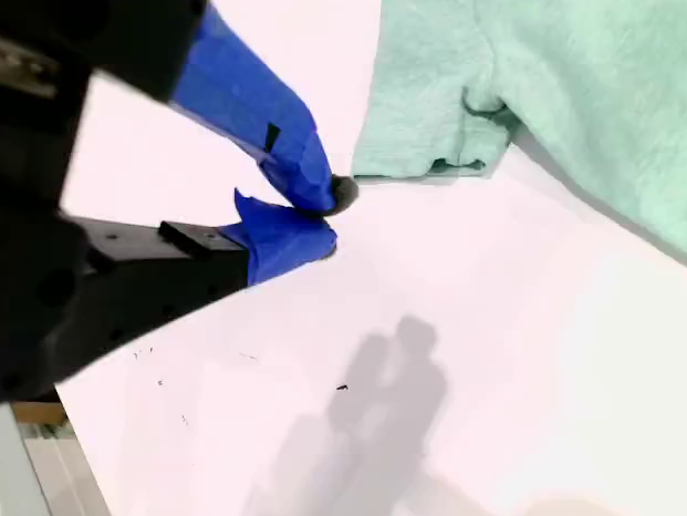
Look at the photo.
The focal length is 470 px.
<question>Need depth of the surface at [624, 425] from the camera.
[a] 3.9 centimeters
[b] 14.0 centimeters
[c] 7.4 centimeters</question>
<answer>[b]</answer>
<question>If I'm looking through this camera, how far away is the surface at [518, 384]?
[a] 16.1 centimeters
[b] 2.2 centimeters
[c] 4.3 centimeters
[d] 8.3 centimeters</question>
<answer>[a]</answer>
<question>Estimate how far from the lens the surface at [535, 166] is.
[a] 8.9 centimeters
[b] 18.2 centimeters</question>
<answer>[b]</answer>
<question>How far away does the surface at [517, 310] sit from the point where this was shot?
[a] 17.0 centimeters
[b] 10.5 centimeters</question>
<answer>[a]</answer>
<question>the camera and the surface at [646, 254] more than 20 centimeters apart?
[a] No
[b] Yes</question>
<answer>[a]</answer>
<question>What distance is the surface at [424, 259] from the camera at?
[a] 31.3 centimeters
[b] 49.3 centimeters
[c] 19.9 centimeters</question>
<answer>[c]</answer>
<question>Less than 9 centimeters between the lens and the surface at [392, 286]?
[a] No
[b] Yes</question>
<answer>[a]</answer>
